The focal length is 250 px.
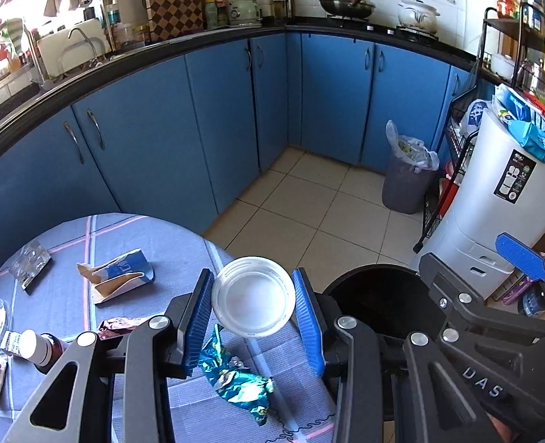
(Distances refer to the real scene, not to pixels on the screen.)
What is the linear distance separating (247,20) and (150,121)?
991 millimetres

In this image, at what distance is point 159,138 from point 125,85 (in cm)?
20.3

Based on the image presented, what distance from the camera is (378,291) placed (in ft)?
1.20

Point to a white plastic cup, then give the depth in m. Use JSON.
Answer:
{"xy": [253, 296], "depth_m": 0.117}

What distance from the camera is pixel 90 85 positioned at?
0.38 metres

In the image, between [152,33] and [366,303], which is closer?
[366,303]

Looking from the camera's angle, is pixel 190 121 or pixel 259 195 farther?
pixel 259 195

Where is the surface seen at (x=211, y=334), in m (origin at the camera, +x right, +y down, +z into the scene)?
(-0.054, 0.104, 0.207)

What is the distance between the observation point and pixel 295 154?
149.4cm

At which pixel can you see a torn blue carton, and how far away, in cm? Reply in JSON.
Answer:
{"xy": [120, 276], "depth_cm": 21.8}

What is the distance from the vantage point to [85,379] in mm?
41

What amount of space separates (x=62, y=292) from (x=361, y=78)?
4.295ft

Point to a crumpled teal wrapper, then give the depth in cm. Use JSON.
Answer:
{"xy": [238, 382], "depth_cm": 15.7}

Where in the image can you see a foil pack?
(29, 263)

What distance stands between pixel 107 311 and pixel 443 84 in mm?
1352

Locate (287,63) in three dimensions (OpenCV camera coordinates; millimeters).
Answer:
(92, -827, 1111)

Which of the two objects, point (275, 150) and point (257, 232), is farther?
point (275, 150)

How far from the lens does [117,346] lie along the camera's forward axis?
6.3cm

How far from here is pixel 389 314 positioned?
15.55 inches

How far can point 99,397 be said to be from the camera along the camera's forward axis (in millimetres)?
43

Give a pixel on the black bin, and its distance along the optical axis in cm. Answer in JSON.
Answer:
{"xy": [370, 301], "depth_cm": 38.7}

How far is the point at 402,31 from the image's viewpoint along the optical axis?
2.966 feet

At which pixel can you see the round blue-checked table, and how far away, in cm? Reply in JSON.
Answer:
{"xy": [207, 421], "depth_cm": 14.9}
